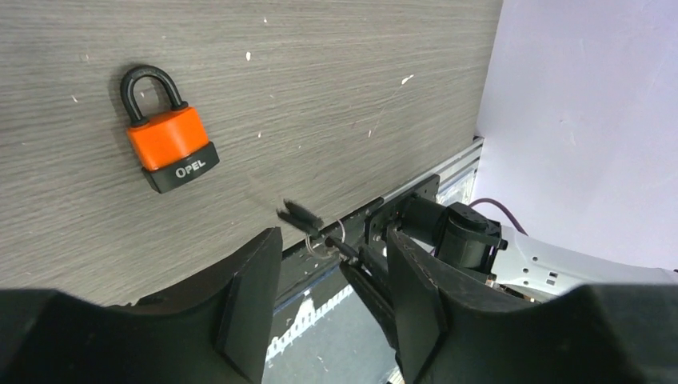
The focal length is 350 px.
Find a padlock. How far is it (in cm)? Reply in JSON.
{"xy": [175, 150], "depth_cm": 21.3}
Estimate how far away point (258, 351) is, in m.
0.10
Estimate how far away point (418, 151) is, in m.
0.52
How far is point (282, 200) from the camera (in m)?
0.33
